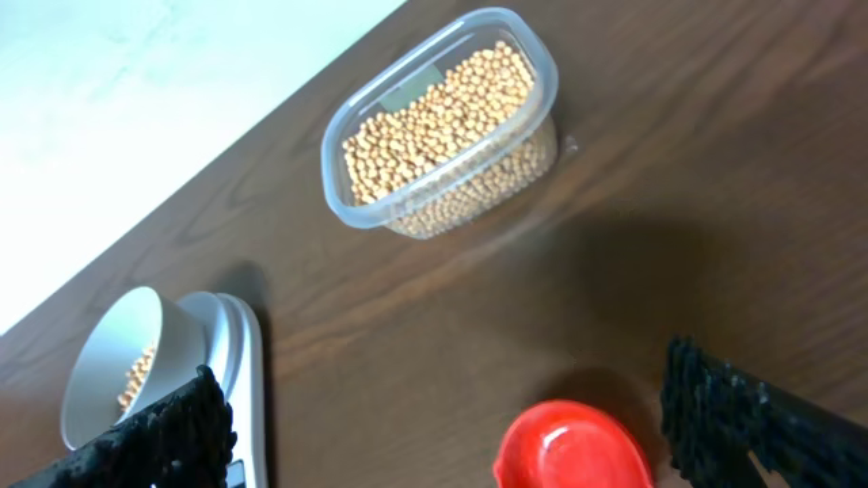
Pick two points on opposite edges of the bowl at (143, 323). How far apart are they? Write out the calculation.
True size ≈ 12.1 cm
Edges: (63, 396), (189, 316)
Size in pixels = √((189 − 63)² + (396 − 316)²) = 149 px
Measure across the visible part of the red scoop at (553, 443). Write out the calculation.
True size ≈ 5.7 cm
Edges: (502, 443), (636, 443)
Size in pixels = 636 − 502 = 134 px
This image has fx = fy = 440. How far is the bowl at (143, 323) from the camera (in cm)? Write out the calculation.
Depth = focal length × true size / size in pixels = 440 × 12.1 / 149 = 35.7 cm
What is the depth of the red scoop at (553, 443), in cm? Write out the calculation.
Depth = focal length × true size / size in pixels = 440 × 5.7 / 134 = 18.7 cm
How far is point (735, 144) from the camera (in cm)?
23.5
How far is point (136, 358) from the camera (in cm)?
37.9
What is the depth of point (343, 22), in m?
0.49
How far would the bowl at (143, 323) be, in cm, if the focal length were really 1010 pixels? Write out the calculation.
Depth = focal length × true size / size in pixels = 1010 × 12.1 / 149 = 82.0 cm
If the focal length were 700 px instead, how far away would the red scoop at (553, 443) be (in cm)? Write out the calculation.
Depth = focal length × true size / size in pixels = 700 × 5.7 / 134 = 29.8 cm
